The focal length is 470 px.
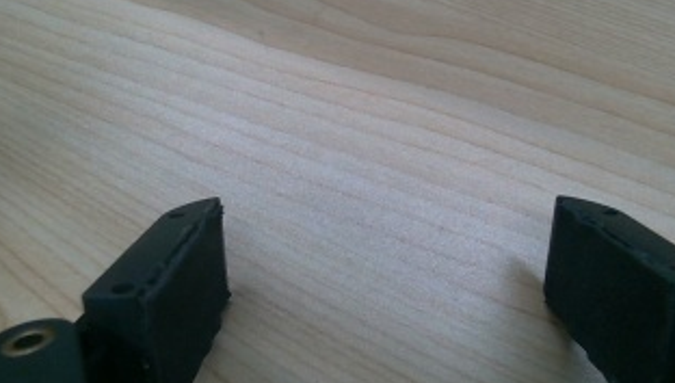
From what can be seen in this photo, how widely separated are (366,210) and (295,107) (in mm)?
39

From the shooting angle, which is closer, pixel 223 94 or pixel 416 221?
pixel 416 221

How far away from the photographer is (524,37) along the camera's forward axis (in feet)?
0.487

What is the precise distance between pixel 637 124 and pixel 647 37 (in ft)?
0.125

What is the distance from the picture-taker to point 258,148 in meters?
0.127

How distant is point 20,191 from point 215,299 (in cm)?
7.1

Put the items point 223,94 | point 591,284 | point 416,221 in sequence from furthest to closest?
point 223,94, point 416,221, point 591,284

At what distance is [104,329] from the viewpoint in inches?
2.42

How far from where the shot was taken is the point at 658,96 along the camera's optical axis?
13.6 centimetres

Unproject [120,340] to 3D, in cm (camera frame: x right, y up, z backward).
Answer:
(-2.8, -1.9, -6.1)

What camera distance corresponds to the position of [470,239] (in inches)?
4.46

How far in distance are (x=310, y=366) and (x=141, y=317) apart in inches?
1.87

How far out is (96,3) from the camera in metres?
0.157

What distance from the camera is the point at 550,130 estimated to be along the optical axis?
0.130 meters

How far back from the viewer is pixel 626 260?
0.220 ft

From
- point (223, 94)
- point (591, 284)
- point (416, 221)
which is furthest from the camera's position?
point (223, 94)

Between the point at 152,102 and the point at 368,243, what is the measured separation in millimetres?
75

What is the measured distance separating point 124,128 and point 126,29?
41mm

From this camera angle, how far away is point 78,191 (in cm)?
12.1

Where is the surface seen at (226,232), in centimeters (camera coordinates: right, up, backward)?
(-2.7, -1.0, -11.5)

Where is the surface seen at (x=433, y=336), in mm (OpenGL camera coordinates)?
(21, -32, -102)

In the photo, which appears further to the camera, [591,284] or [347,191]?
[347,191]
